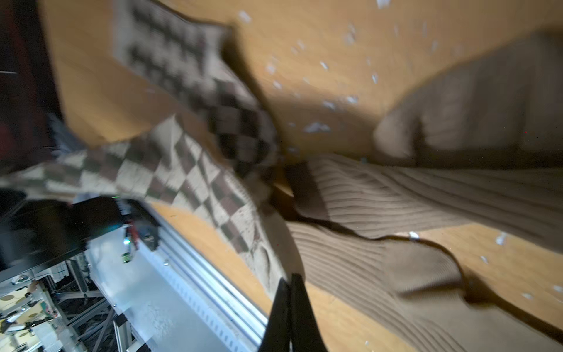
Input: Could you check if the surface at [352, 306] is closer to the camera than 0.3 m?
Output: Yes
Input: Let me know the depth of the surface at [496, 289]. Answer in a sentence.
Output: The estimated depth of the surface at [496, 289] from the camera is 0.122 m.
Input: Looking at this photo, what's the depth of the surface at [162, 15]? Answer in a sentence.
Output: The camera's distance to the surface at [162, 15] comes out to 0.195 m.
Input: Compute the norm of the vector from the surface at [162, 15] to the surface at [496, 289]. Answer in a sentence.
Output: The Euclidean distance from the surface at [162, 15] to the surface at [496, 289] measures 0.338 m.
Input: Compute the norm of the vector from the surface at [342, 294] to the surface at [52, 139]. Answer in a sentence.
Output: Measured in 3D, the distance from the surface at [342, 294] to the surface at [52, 139] is 0.692 m.
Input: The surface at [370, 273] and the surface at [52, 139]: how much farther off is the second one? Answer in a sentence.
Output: Depth-wise, the surface at [52, 139] exceeds the surface at [370, 273] by 0.308 m.
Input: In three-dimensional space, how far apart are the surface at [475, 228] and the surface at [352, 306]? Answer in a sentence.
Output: A string stretched from the surface at [475, 228] to the surface at [352, 306] would measure 0.112 m.
